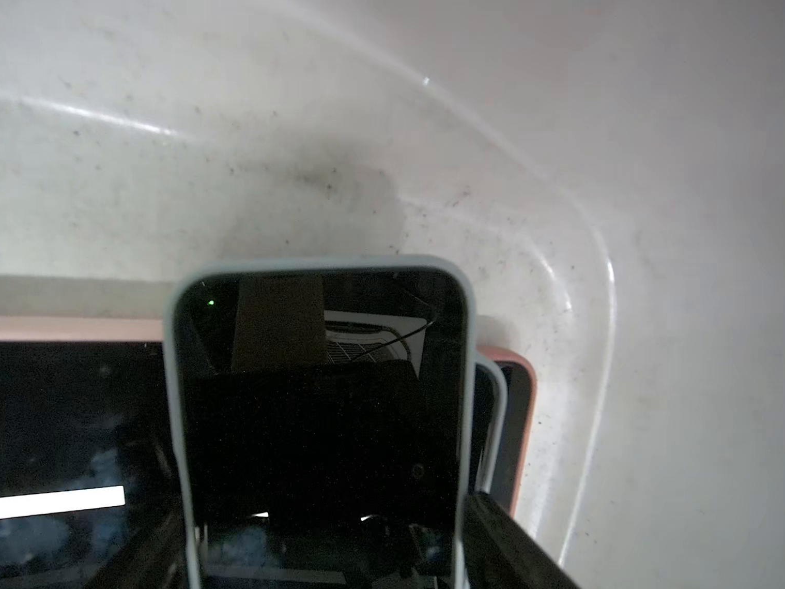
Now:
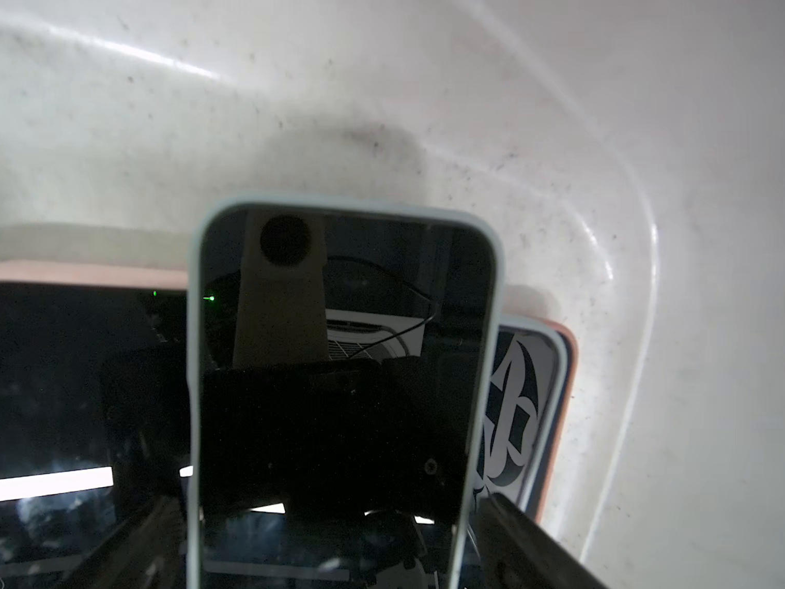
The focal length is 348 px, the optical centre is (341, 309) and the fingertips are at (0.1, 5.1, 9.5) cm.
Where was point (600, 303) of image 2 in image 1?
[562, 331]
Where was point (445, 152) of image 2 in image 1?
[399, 192]
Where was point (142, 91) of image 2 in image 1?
[88, 144]
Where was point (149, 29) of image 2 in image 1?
[91, 86]
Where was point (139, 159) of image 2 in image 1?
[88, 209]
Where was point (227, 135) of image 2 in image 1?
[178, 183]
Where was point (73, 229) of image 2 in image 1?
[21, 281]
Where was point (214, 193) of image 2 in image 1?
[166, 239]
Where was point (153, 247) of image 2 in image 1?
[106, 295]
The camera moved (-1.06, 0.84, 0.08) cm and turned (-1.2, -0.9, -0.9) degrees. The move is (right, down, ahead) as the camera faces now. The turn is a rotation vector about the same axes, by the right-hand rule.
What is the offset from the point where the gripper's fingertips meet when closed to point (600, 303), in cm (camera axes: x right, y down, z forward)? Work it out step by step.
Same point in image 1: (562, 331)
Lens distortion: small
Corrected for the turn = (562, 331) rotated by (1.2, 0.9, 0.9) degrees = (569, 327)
Shift in x = 569 - 600 = -31 px
Pixels from centre = 569 - 341 = 228 px
Depth = (focal length · move right - pixels from centre · move ahead) / shift = (348 · (-1.06) - 228 · 0.08) / (-31) = (-368.88 - 18.24) / (-31) = -387.12 / (-31) = 12.5 cm
Right of the camera = (x - centre x) · depth / focal length = (600 - 341) · 12.5 / 348 = 9.3 cm
Down from the camera = (y - centre y) · depth / focal length = (303 - 309) · 12.5 / 348 = -0.2 cm
Offset = (right, down, depth) - fingertips = (9.3, -0.2, 12.5) - (0.1, 5.1, 9.5) = (9.2, -5.3, 3.0) cm
Between the fingers? no
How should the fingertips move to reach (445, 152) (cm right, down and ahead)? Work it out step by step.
Same point in image 1: (399, 192)
Lens distortion: small
Corrected for the turn = (399, 192) rotated by (1.2, 0.9, 0.9) degrees = (407, 184)
Shift in x = 407 - 445 = -38 px
Pixels from centre = 407 - 341 = 66 px
Depth = (focal length · move right - pixels from centre · move ahead) / shift = (348 · (-1.06) - 66 · 0.08) / (-38) = (-368.88 - 5.28) / (-38) = -374.16 / (-38) = 9.8 cm
Right of the camera ≈ 2.9 cm
Down from the camera ≈ -4.2 cm
Offset = (right, down, depth) - fingertips = (2.9, -4.2, 9.8) - (0.1, 5.1, 9.5) = (2.8, -9.3, 0.3) cm
Between the fingers? no
